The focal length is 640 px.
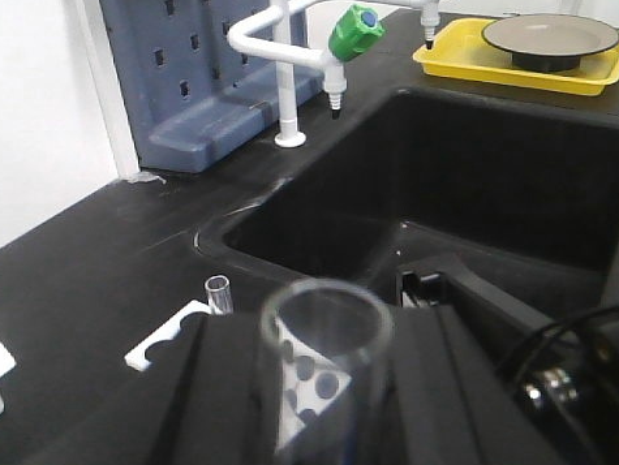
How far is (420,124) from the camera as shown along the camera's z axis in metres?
1.037

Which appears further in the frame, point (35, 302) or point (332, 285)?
point (35, 302)

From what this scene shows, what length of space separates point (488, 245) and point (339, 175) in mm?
302

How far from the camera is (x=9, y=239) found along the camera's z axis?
0.747 metres

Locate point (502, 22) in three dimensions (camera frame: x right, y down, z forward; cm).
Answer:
(34.7, -37.9, 114.1)

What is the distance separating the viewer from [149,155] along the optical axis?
843 mm

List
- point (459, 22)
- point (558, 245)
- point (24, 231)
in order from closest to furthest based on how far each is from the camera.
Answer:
point (24, 231) < point (558, 245) < point (459, 22)

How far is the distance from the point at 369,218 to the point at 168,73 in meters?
0.398

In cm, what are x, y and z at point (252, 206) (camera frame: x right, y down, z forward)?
(-7.0, -3.2, 77.9)

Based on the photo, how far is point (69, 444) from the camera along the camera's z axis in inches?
3.26

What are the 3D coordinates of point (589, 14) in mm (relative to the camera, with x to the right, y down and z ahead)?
(527, -410, 1189)

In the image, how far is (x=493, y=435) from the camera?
85 millimetres

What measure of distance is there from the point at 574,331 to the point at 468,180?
870mm

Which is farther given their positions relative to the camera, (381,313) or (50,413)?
(50,413)

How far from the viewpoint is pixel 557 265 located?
1002 millimetres

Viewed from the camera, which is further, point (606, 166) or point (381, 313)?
point (606, 166)

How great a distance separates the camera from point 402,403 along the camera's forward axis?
90mm

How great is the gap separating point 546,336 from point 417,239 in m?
0.917

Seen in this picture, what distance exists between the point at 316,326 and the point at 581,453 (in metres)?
0.116

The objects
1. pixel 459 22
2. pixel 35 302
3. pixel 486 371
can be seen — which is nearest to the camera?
pixel 486 371

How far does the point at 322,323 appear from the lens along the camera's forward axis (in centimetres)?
10.5

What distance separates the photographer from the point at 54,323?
627mm

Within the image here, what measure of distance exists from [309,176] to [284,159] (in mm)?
42
